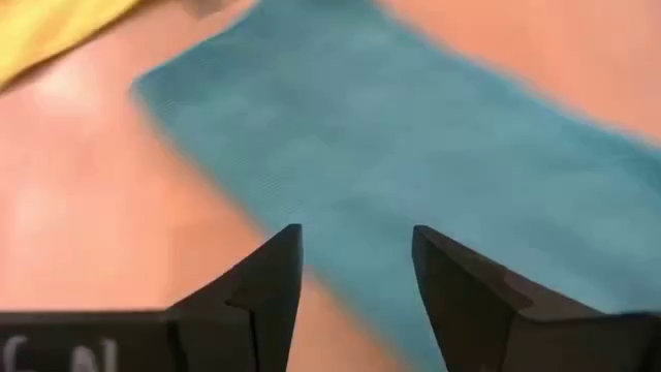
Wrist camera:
The side of the gripper that the yellow towel near [44, 25] is on is the left.
The range from the camera to the yellow towel near [44, 25] is twenty-three centimetres.
The fingertips would draw even with the teal towel near [364, 137] after a forward move of eight centimetres.
Lining up the fingers on the teal towel near [364, 137] means moving them one centimetre right and two centimetres up.
To be aimed dead at the yellow towel near [44, 25], I should move in my camera view up.
